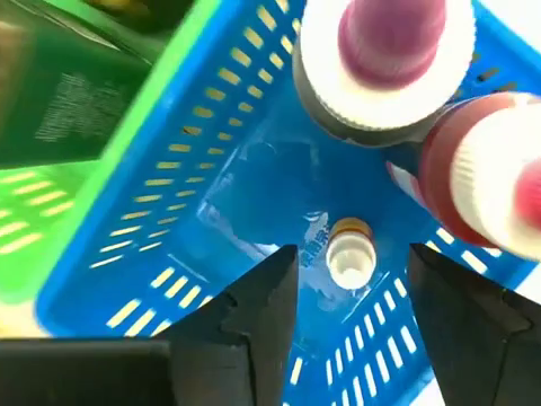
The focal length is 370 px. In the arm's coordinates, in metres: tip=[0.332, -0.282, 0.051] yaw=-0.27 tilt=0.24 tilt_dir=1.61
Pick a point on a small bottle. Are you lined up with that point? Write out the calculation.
Small bottle: at (352, 259)
Going straight down, the gripper lands at: (360, 244)
Offset right in the image: about -0.003 m
Offset up in the image: about -0.005 m
Image right, in the arm's axes = (cos(yaw), sin(yaw)) = (cos(-0.27), sin(-0.27)) = (0.964, -0.267)
Image up, in the arm's axes = (-sin(yaw), cos(yaw)) = (0.267, 0.964)
Move = offset right * image right + offset up * image up = -0.003 * (0.964, -0.267) + (-0.005) * (0.267, 0.964) = (-0.004, -0.004) m
Goal = tip + move = (0.332, -0.282) + (-0.004, -0.004) = (0.328, -0.286) m
Distance to move = sqrt((-0.004)^2 + (-0.004)^2) = 0.006 m
Lined up (within 0.02 m)? 0.006 < 0.02, so yes
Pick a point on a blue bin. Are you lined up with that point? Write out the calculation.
Blue bin: at (233, 184)
Going straight down, the gripper lands at: (360, 244)
Offset right in the image: about -0.055 m
Offset up in the image: about 0.019 m
Image right, in the arm's axes = (cos(yaw), sin(yaw)) = (cos(-0.27), sin(-0.27)) = (0.964, -0.267)
Image up, in the arm's axes = (-sin(yaw), cos(yaw)) = (0.267, 0.964)
Move = offset right * image right + offset up * image up = -0.055 * (0.964, -0.267) + 0.019 * (0.267, 0.964) = (-0.048, 0.033) m
Goal = tip + move = (0.332, -0.282) + (-0.048, 0.033) = (0.284, -0.249) m
Distance to move = sqrt((-0.048)^2 + 0.033^2) = 0.058 m
Lined up (within 0.02 m)? 0.058 >= 0.02, so no
